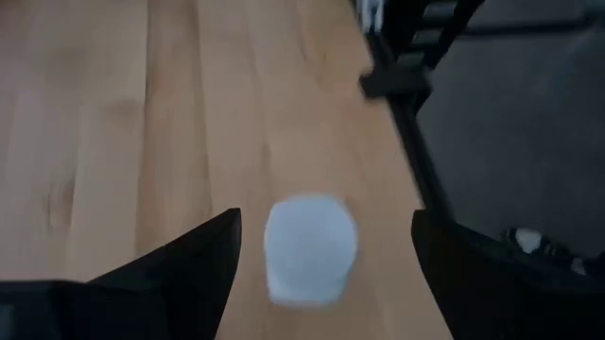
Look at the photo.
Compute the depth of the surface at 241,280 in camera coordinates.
19.5 cm
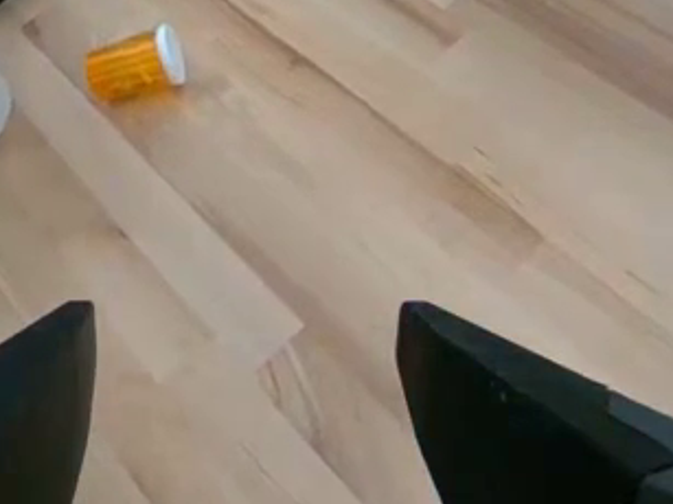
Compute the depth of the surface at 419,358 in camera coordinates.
10.5 cm
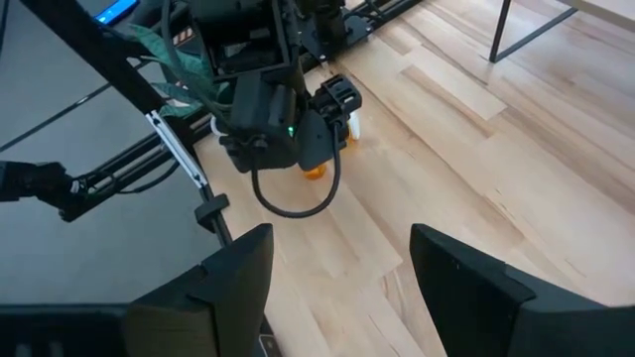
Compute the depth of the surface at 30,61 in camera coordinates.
295.6 cm
